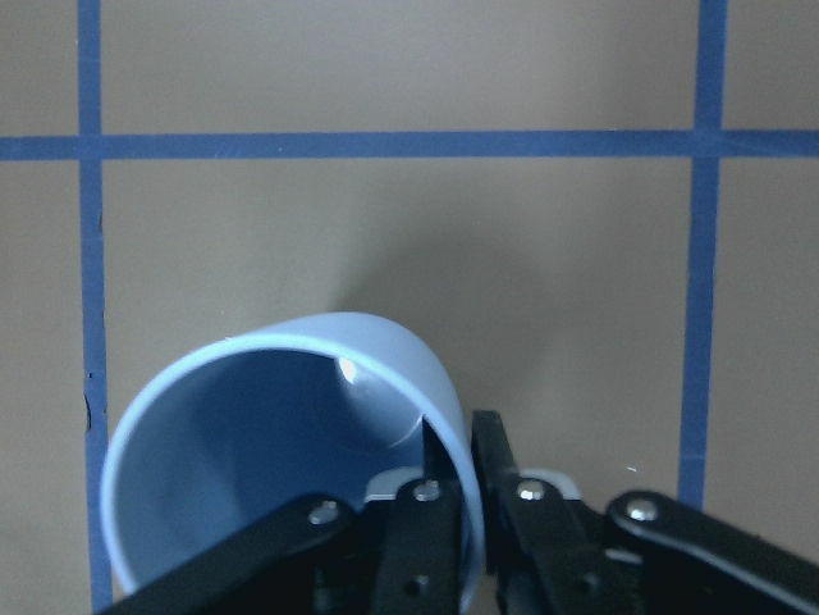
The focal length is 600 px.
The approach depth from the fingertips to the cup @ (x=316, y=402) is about 69 mm.
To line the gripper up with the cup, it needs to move 53 mm to the left.
